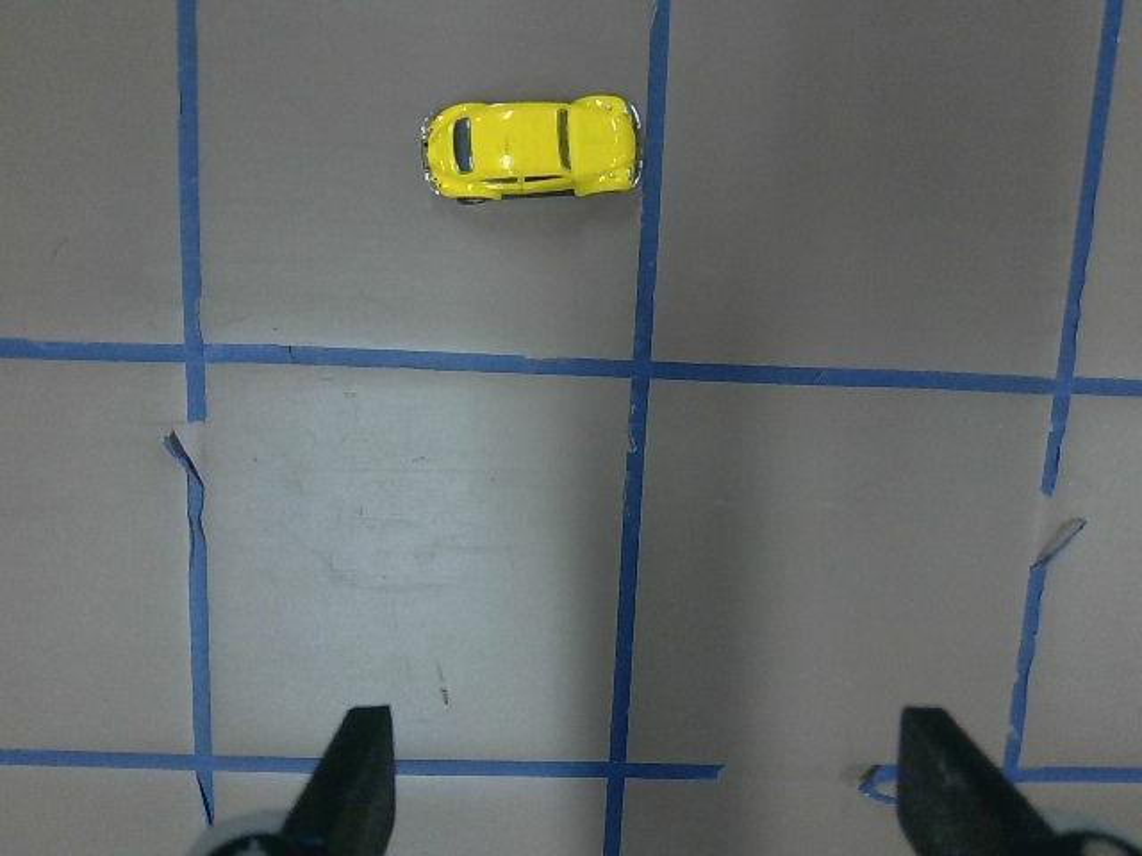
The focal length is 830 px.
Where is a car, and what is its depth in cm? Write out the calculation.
Location: (518, 150)
Opposite edges: (421, 156), (639, 143)
Size in pixels = √((639 - 421)² + (156 - 143)²) = 218 px
Actual size ≈ 11.0 cm
Distance from the camera = focal length · actual size / size in pixels = 830 · 11.0 / 218 = 41.9 cm
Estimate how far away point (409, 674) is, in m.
0.48
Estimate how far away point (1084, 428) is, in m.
0.47
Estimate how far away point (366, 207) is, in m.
0.44
